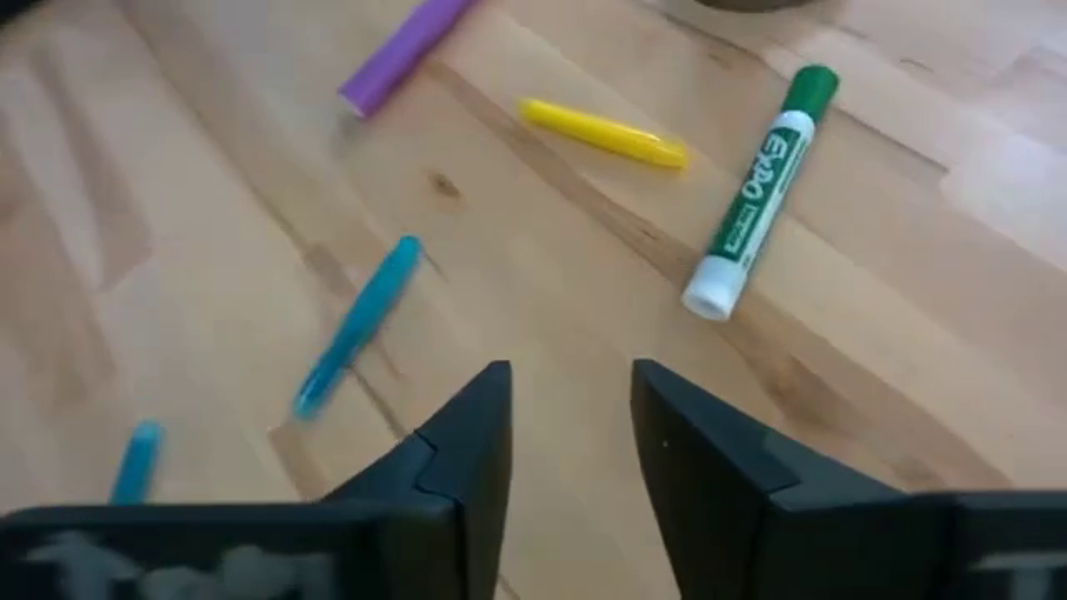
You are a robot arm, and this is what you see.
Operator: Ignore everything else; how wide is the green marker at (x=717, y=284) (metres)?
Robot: 0.016 m
